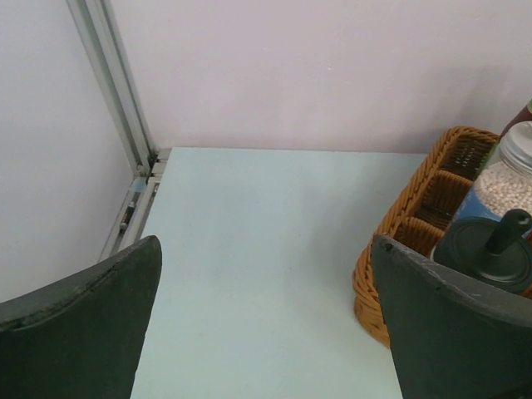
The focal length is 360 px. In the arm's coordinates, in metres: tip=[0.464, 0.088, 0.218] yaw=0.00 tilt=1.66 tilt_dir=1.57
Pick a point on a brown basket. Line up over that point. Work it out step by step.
Brown basket: pixel (416, 220)
Spot straight below the gripper: (274, 394)
Gap right in the image ≈ 0.136 m
Gap up in the image ≈ 0.129 m
Image right, in the arm's axes = (cos(yaw), sin(yaw)) = (cos(0.00), sin(0.00)) = (1.000, 0.000)
Image up, in the arm's axes = (-sin(yaw), cos(yaw)) = (0.000, 1.000)
Move = gap right × image right + gap up × image up = 0.136 × (1.000, 0.000) + 0.129 × (0.000, 1.000) = (0.136, 0.129) m
New position = tip + move = (0.464, 0.088) + (0.136, 0.129) = (0.600, 0.217) m
Length of the move = √(0.136² + 0.129²) = 0.187 m
Lined up already (within 0.02 m)? 0.187 ≥ 0.02, so no
